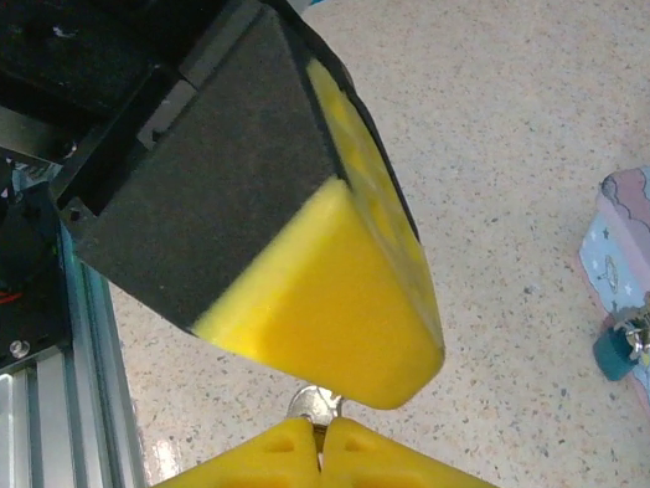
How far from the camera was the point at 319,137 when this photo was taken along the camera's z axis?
0.07m

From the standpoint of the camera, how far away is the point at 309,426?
0.279 ft

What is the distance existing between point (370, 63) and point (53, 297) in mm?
378

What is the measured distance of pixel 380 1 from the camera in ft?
1.94

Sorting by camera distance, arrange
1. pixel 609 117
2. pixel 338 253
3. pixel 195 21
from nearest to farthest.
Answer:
pixel 338 253
pixel 195 21
pixel 609 117

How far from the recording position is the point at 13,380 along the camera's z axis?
356 mm

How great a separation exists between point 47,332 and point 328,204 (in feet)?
1.22

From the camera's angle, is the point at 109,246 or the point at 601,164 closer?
the point at 109,246

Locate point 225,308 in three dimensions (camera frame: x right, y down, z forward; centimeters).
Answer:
(-1.6, 1.0, 7.5)

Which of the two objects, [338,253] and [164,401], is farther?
[164,401]

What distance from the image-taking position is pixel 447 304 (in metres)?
0.34

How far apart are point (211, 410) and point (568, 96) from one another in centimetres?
39.9

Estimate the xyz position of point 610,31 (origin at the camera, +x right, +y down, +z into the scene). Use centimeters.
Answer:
(27.8, -20.6, 48.4)

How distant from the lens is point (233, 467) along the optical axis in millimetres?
71

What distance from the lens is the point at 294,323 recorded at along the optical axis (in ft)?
0.25

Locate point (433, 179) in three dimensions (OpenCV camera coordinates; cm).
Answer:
(9.0, -5.3, 40.8)

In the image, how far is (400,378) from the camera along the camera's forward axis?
0.08 metres

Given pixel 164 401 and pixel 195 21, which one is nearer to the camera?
pixel 195 21

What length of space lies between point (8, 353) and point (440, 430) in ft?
1.06

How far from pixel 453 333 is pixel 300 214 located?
274 mm

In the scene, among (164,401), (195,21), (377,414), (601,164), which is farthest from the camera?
(601,164)

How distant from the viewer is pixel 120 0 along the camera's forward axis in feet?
0.28

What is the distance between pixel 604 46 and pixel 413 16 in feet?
0.65
